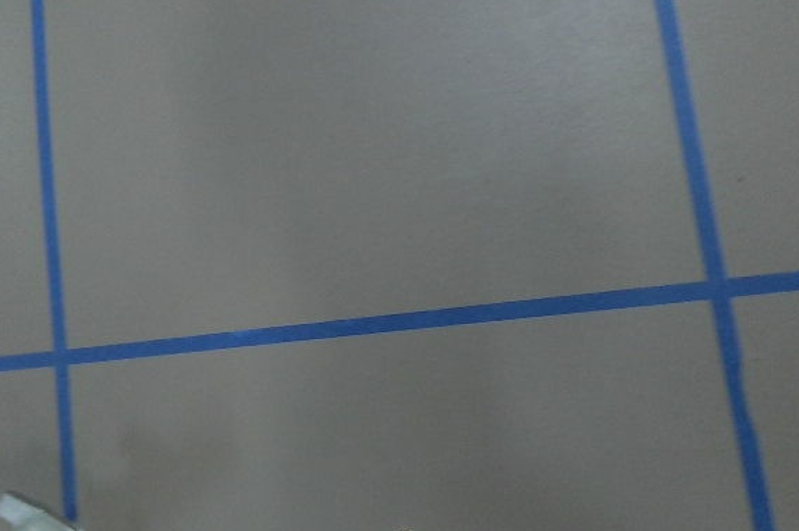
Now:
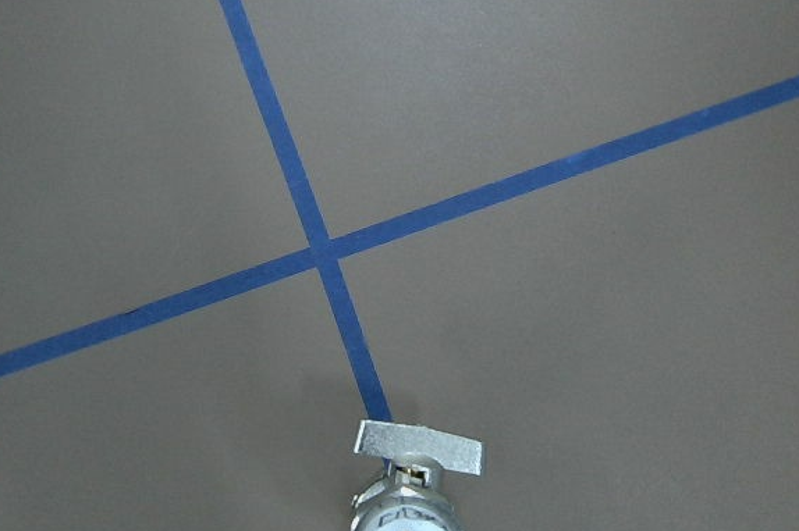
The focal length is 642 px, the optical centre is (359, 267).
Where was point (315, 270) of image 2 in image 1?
[52, 368]
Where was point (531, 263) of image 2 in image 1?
[186, 405]
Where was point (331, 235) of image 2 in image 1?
[68, 346]
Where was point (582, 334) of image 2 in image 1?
[205, 467]
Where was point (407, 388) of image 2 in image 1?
[84, 469]
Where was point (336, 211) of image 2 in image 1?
[73, 331]
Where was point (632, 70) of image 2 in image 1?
[298, 277]
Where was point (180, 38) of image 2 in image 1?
[10, 180]
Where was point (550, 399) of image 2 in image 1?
[171, 507]
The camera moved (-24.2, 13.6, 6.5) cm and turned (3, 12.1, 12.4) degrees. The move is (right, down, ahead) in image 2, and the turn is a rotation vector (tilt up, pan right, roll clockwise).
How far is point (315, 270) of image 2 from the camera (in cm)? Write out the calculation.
Same point in image 1: (52, 368)
Lens distortion: small
Corrected for the turn = (52, 368) rotated by (-3, -12.1, -12.4) degrees = (-102, 508)
Parallax in x = -102 - 315 = -417 px
Pixels from centre = -102 - 359 = -461 px
Depth = (focal length * move right - pixels from centre * move ahead) / parallax = (642 * (-24.2) - (-461) * 6.5) / (-417) = (-15536.4 - (-2996.5)) / (-417) = -12539.9 / (-417) = 30.1 cm
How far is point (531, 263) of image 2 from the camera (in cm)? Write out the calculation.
Same point in image 1: (186, 405)
Lens distortion: small
Corrected for the turn = (186, 405) rotated by (-3, -12.1, -12.4) degrees = (69, 506)
Parallax in x = 69 - 531 = -462 px
Pixels from centre = 69 - 359 = -290 px
Depth = (focal length * move right - pixels from centre * move ahead) / parallax = (642 * (-24.2) - (-290) * 6.5) / (-462) = (-15536.4 - (-1885)) / (-462) = -13651.4 / (-462) = 29.5 cm
